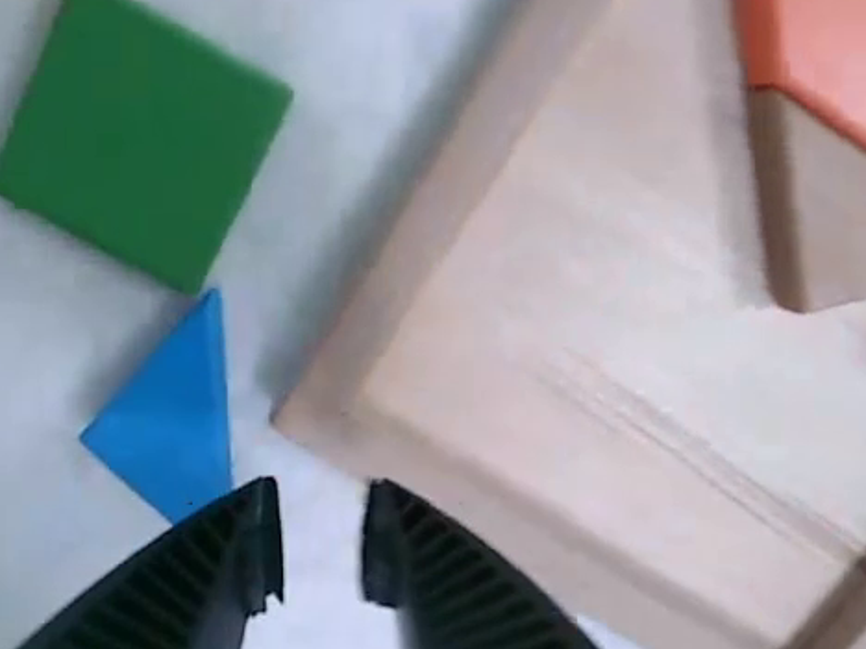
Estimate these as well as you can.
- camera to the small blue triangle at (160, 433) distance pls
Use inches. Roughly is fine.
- The depth of the small blue triangle at (160, 433) is 6in.
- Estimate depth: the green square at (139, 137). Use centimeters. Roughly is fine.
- The green square at (139, 137) appears at a camera distance of 13cm.
